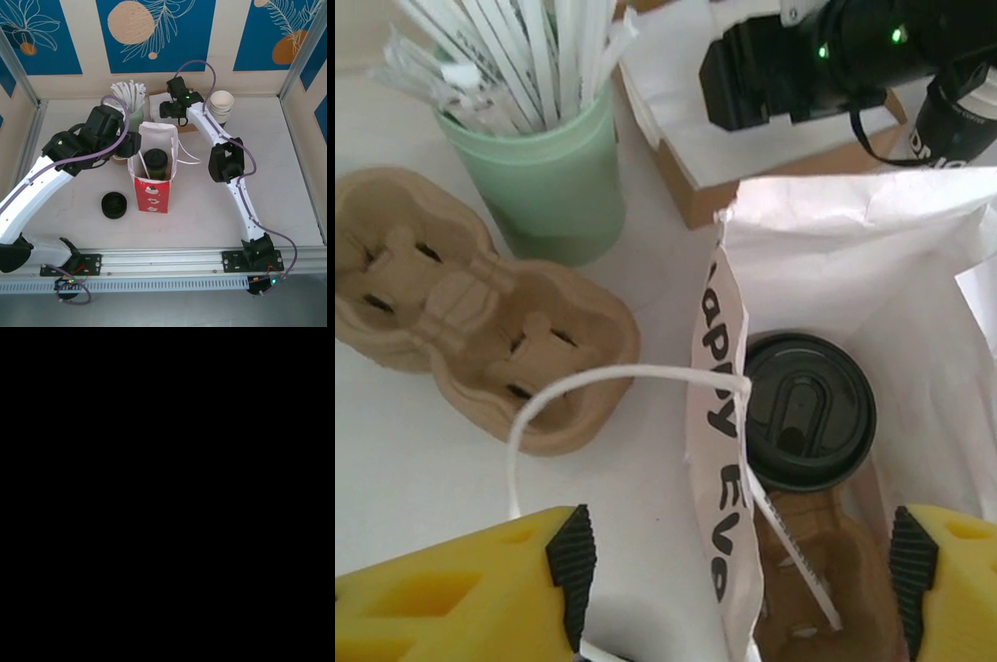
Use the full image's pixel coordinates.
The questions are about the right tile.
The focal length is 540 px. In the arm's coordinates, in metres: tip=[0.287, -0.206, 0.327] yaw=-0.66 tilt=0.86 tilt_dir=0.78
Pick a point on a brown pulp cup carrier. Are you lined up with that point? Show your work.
Brown pulp cup carrier: pixel (455, 311)
Where the gripper would land if lowered straight down: (704, 543)
Error right in the picture ≈ -0.138 m
Error up in the picture ≈ 0.131 m
Picture right, in the arm's axes = (cos(yaw), sin(yaw)) = (cos(-0.66), sin(-0.66)) = (0.790, -0.613)
Picture up, in the arm's axes = (-sin(yaw), cos(yaw)) = (0.613, 0.790)
Move = error right × picture right + error up × picture up = -0.138 × (0.790, -0.613) + 0.131 × (0.613, 0.790) = (-0.029, 0.188) m
Goal = tip + move = (0.287, -0.206) + (-0.029, 0.188) = (0.258, -0.018) m
Length of the move = √((-0.029)² + 0.188²) = 0.190 m
Lined up (within 0.02 m)? 0.190 ≥ 0.02, so no
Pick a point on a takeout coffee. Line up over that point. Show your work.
Takeout coffee: pixel (807, 410)
Where the gripper would land if lowered straight down: (704, 543)
Error right in the picture ≈ 0.063 m
Error up in the picture ≈ 0.069 m
Picture right, in the arm's axes = (cos(yaw), sin(yaw)) = (cos(-0.66), sin(-0.66)) = (0.790, -0.613)
Picture up, in the arm's axes = (-sin(yaw), cos(yaw)) = (0.613, 0.790)
Move = error right × picture right + error up × picture up = 0.063 × (0.790, -0.613) + 0.069 × (0.613, 0.790) = (0.092, 0.016) m
Goal = tip + move = (0.287, -0.206) + (0.092, 0.016) = (0.379, -0.190) m
Length of the move = √(0.092² + 0.016²) = 0.093 m
Lined up before moving (within 0.02 m)? 0.093 ≥ 0.02, so no
